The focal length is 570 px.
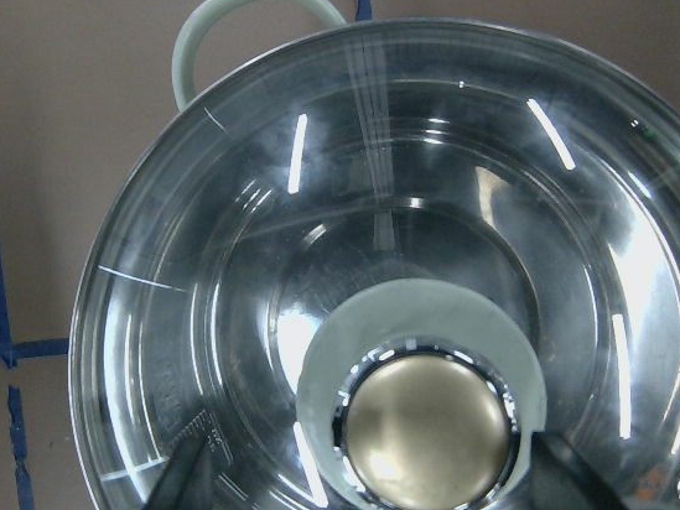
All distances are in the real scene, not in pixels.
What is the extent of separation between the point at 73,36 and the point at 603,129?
11.89 inches

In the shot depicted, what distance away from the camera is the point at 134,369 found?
21.4 centimetres

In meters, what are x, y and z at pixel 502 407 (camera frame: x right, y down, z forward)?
(0.037, 0.035, 0.134)

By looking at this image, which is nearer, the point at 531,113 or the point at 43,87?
the point at 531,113

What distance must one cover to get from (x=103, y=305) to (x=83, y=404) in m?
0.036

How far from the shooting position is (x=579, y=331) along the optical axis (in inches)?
9.95

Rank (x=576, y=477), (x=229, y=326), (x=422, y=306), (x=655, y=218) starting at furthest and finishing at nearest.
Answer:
(x=229, y=326), (x=655, y=218), (x=422, y=306), (x=576, y=477)

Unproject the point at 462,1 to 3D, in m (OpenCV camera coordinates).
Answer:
(0.069, -0.142, 0.318)

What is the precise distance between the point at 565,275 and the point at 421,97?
0.347 feet

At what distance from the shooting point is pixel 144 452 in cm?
21.4

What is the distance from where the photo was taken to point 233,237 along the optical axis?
0.241 metres

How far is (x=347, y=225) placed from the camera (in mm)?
273

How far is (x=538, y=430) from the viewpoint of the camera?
0.150m

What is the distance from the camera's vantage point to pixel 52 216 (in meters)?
0.344

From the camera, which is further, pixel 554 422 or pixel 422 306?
pixel 554 422

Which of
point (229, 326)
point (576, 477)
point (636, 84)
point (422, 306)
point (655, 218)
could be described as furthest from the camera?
point (229, 326)

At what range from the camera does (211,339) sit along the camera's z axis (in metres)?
0.245

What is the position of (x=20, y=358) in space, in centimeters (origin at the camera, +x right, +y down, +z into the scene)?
(-19.7, 6.4, 35.0)

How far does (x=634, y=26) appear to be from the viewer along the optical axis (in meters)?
0.311

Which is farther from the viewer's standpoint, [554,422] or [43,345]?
[43,345]

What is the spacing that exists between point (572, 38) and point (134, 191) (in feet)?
0.823

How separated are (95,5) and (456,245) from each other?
257 millimetres

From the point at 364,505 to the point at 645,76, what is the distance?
282mm
